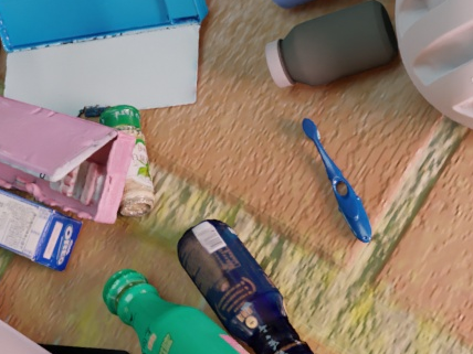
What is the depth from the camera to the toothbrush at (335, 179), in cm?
88.6
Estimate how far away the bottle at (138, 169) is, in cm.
98.7
